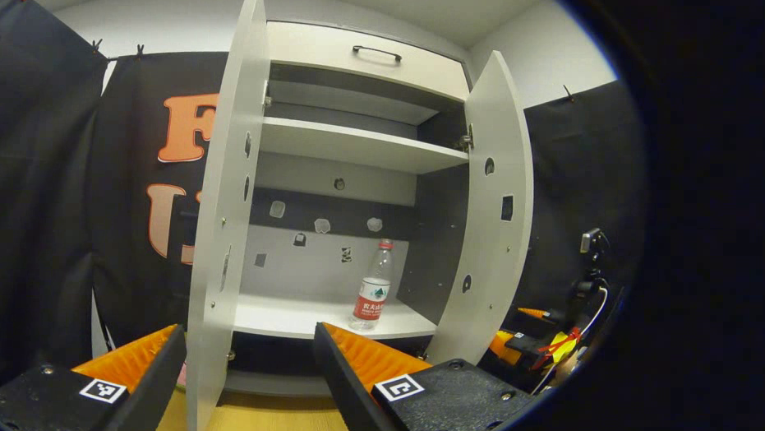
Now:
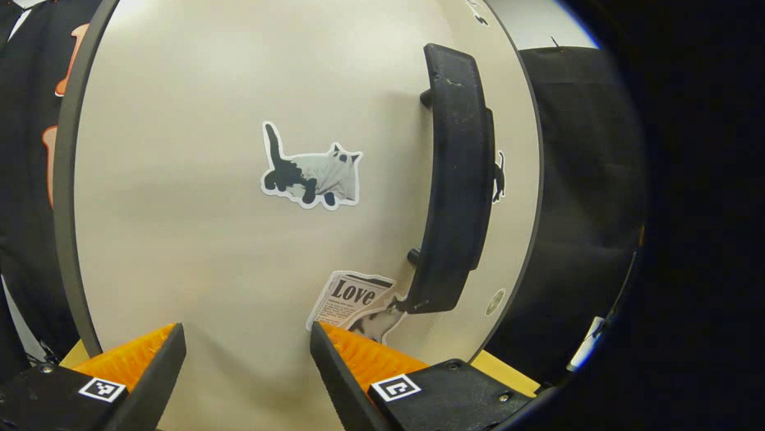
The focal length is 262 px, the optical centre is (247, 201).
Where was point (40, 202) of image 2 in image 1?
[136, 232]
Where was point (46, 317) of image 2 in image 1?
[121, 321]
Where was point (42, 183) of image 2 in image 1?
[142, 222]
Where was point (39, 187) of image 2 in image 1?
[139, 225]
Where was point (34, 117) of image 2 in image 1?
[137, 171]
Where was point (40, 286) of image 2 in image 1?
[123, 298]
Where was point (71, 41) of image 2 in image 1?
[165, 111]
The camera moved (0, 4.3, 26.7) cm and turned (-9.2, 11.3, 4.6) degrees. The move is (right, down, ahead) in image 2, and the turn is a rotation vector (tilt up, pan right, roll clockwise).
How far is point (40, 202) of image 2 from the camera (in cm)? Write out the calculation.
Match in image 1: (136, 232)
Lens distortion: too large to triangulate
Estimated depth: about 55.6 cm
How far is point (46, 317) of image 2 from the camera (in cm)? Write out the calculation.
Match in image 1: (121, 321)
Lens distortion: too large to triangulate
Estimated depth: about 57.4 cm
